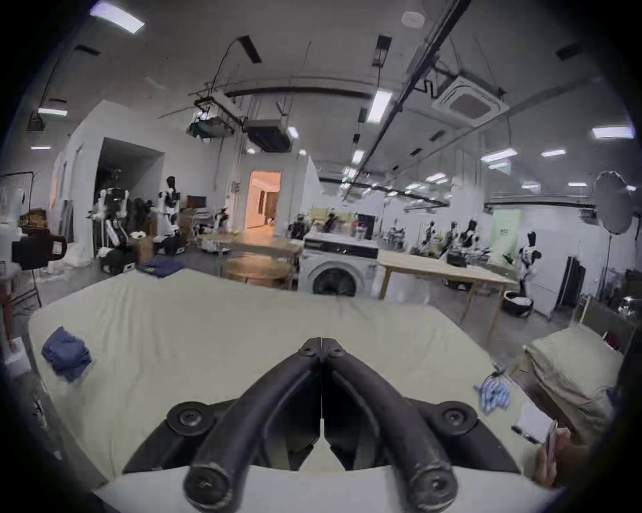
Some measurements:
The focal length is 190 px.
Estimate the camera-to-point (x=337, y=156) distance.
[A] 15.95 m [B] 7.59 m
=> [B] 7.59 m
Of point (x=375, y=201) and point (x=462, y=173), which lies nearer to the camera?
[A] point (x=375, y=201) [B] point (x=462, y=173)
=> [B] point (x=462, y=173)
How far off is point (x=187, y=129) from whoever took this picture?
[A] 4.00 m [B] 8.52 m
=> [A] 4.00 m
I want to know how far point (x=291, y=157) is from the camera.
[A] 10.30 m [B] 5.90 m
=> [B] 5.90 m
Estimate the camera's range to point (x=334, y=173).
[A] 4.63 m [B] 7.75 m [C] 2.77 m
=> [B] 7.75 m
